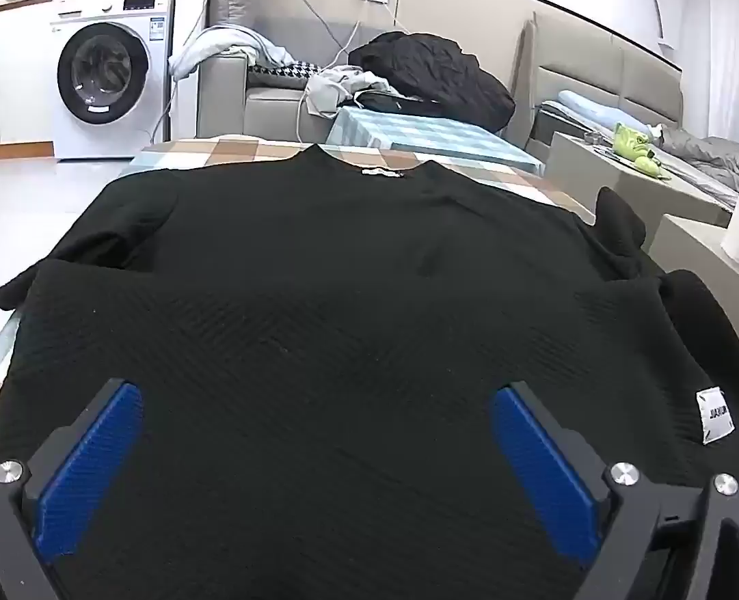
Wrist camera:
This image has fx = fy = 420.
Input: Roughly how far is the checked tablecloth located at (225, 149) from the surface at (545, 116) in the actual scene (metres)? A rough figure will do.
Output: 2.73
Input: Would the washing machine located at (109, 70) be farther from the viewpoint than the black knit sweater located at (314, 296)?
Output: Yes
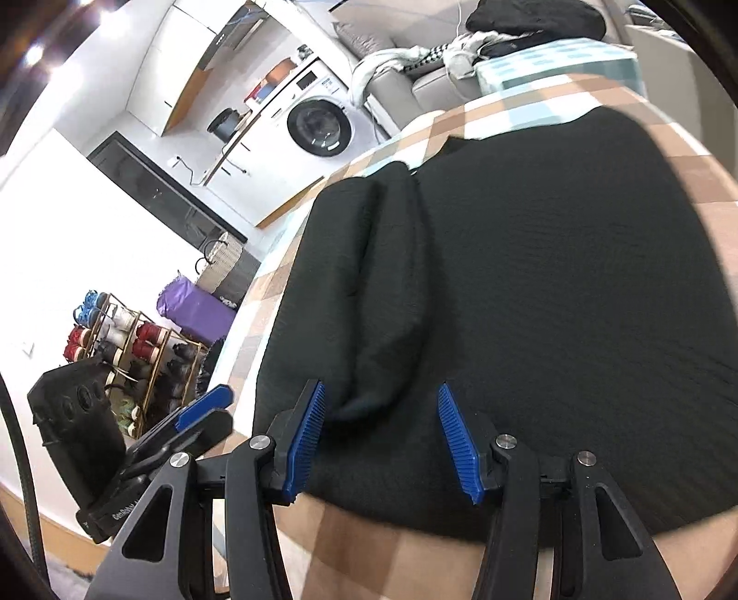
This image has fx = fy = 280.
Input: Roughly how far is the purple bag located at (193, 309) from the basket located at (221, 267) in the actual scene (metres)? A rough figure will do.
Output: 0.32
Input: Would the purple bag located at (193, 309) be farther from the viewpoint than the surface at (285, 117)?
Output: No
